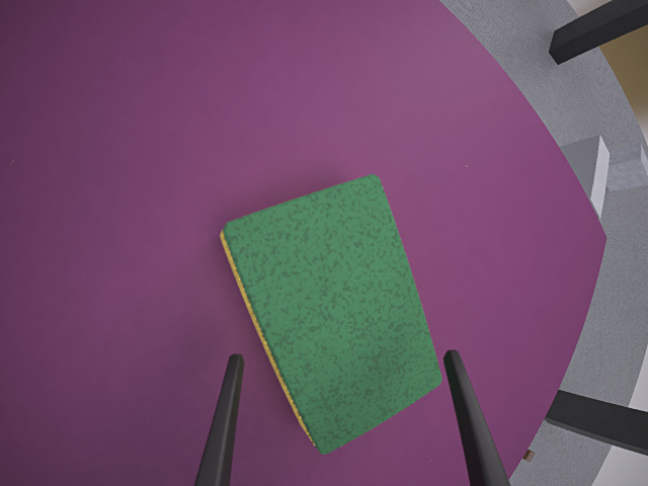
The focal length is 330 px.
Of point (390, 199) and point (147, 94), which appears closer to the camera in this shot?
point (147, 94)

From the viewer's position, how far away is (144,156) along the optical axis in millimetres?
132

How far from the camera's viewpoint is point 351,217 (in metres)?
0.133

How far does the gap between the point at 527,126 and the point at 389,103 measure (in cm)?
14.2

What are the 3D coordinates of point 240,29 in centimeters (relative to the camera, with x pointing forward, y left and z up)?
(15.0, 4.5, 11.6)

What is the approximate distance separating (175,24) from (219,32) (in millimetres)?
25

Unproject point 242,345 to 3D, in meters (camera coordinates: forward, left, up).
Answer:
(0.144, 0.037, -0.047)

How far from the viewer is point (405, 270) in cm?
14.1

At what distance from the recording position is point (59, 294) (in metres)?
0.115

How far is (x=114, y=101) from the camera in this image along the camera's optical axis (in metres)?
0.127

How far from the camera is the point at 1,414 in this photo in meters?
0.094

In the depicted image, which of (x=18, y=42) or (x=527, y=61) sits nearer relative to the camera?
(x=18, y=42)

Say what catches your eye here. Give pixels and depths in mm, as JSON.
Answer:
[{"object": "sponge", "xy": [335, 308], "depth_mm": 128}]

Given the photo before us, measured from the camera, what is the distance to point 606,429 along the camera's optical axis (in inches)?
45.44

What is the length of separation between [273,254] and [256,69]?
0.101m

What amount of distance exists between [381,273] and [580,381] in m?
2.788

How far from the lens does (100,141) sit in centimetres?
12.5
